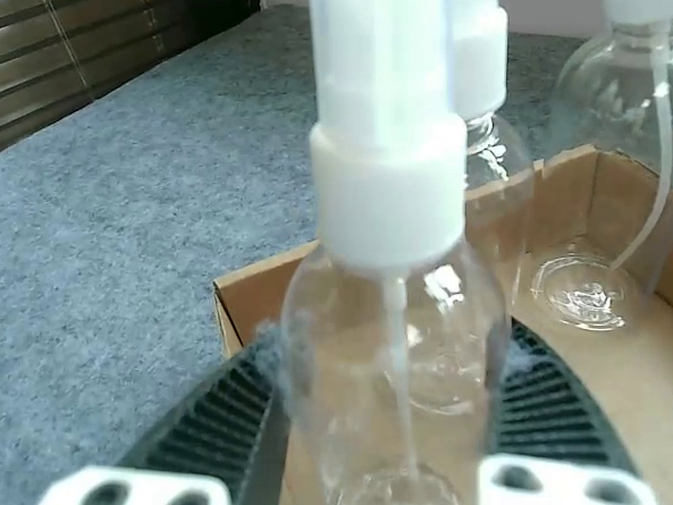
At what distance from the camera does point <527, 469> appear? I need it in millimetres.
I'd say 76 mm.

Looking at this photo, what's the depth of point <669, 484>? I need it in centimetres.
Somewhere near 14.3 cm.

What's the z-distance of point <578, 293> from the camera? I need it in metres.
0.191 m from the camera.

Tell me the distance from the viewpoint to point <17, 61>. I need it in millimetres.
It's roughly 386 mm from the lens.

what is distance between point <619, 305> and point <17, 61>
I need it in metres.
Estimated: 0.430 m.

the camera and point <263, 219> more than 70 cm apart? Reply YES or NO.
NO.

